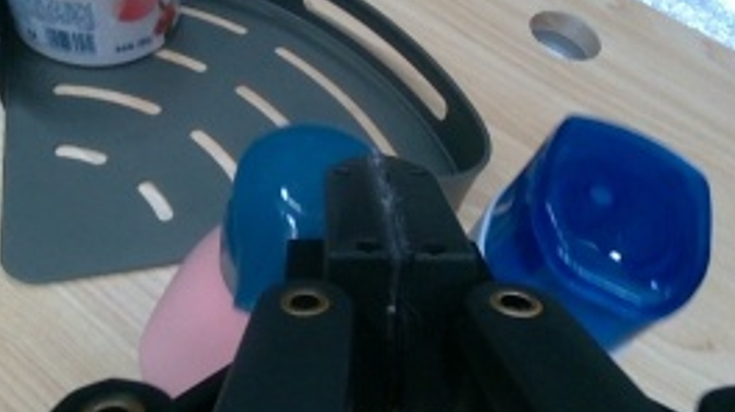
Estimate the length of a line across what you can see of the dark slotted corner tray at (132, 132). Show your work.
Real size ≈ 21.2 cm
Edges: (5, 130), (417, 45)
Size in the image = √((417 − 5)² + (130 − 45)²) = 421 px
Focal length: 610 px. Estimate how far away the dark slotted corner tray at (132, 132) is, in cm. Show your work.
Distance = focal length × real size ÷ size in the image = 610 × 21.2 ÷ 421 = 30.7 cm
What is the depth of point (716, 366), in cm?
28.0
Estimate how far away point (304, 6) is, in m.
0.36
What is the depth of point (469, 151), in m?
0.30
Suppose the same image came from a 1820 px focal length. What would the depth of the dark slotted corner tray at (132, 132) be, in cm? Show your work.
Distance = focal length × real size ÷ size in the image = 1820 × 21.2 ÷ 421 = 91.6 cm
